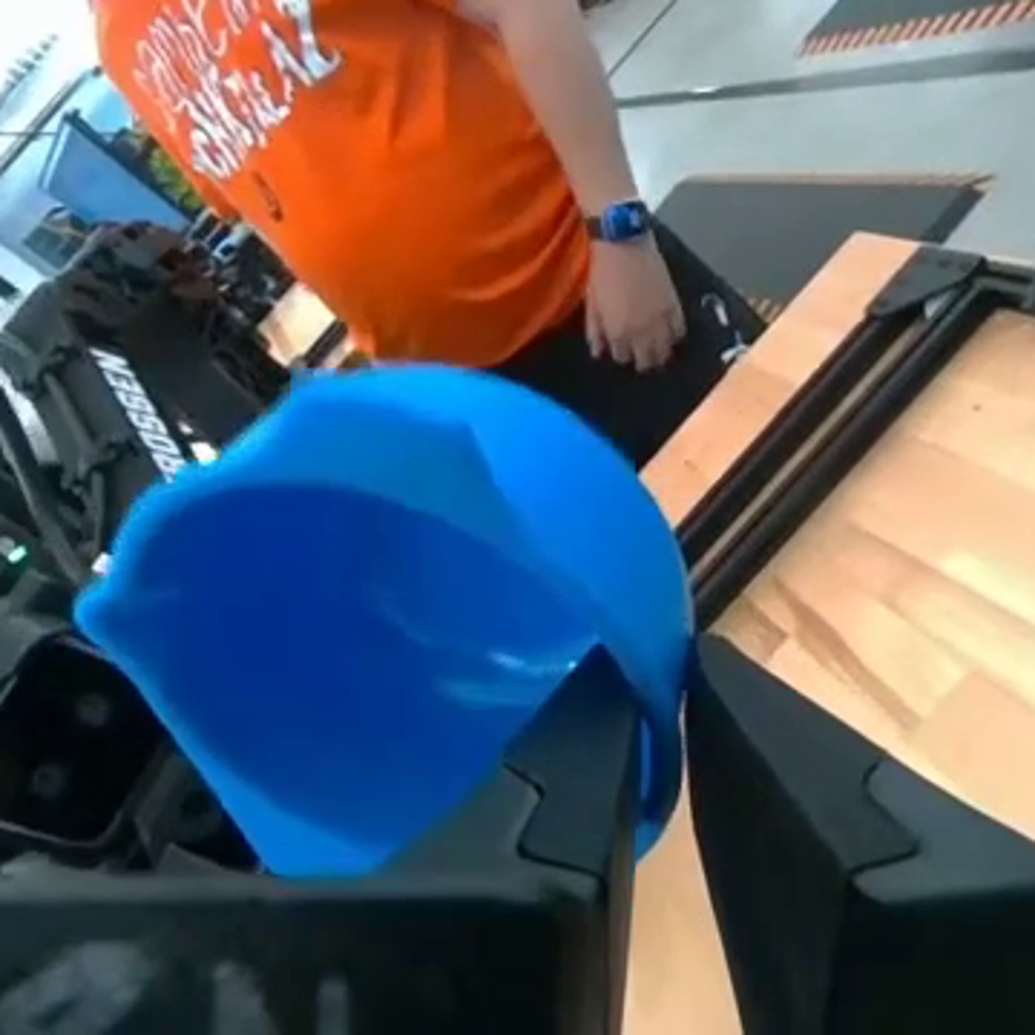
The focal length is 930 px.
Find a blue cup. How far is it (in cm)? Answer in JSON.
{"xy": [375, 576], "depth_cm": 12.7}
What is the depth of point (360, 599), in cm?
12.8
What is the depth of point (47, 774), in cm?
20.0
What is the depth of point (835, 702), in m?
0.48
